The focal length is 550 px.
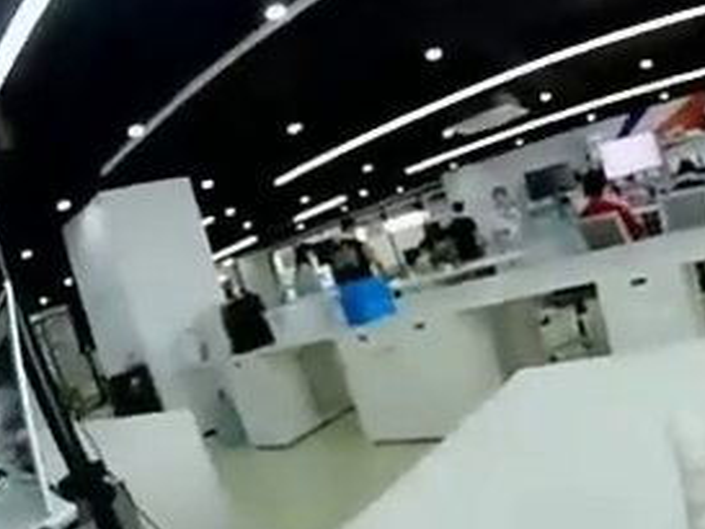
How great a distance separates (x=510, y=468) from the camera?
2.246ft

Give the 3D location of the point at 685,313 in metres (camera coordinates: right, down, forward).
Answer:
(1.420, 0.155, 2.019)

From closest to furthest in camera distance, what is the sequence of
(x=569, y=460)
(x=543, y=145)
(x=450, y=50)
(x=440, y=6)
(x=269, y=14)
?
(x=569, y=460)
(x=269, y=14)
(x=440, y=6)
(x=450, y=50)
(x=543, y=145)

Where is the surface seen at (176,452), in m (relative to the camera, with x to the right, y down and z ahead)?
(-0.676, 0.705, 1.922)

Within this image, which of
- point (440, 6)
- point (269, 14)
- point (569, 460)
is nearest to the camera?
point (569, 460)

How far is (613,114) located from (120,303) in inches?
213.97

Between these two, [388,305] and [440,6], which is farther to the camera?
[440,6]

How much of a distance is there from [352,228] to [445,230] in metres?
0.938

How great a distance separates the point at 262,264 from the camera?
546.2 cm

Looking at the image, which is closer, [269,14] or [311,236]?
[269,14]

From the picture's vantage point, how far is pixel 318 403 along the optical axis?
398.7cm

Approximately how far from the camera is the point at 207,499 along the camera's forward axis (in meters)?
1.968

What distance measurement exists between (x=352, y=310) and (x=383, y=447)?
0.844 m

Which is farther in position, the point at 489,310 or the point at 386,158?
the point at 386,158

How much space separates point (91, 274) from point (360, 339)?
294.5 centimetres

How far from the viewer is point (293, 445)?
3.740 metres

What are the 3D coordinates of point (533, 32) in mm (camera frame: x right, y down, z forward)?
(1550, -2079, 4298)

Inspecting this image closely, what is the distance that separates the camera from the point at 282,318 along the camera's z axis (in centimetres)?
365.2

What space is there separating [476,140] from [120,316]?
392.2 centimetres

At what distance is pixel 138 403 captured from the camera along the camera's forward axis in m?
4.378

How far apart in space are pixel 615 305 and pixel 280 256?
373.4 cm

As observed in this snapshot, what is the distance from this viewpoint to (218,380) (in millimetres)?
4511

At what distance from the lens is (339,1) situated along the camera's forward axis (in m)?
3.375
